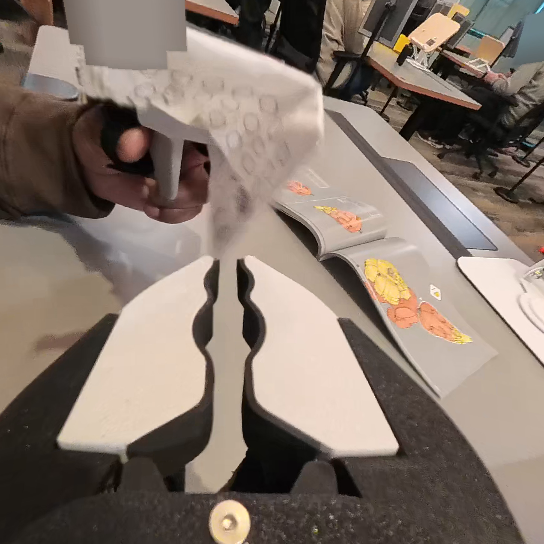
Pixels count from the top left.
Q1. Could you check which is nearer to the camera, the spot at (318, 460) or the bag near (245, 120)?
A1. the spot at (318, 460)

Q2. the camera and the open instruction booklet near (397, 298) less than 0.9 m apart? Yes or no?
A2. yes

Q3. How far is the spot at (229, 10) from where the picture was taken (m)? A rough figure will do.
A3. roughly 1.70 m

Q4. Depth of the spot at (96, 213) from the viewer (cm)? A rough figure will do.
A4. roughly 27 cm

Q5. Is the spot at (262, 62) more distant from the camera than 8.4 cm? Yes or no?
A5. yes

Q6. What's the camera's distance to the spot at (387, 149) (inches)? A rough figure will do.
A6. roughly 30 in

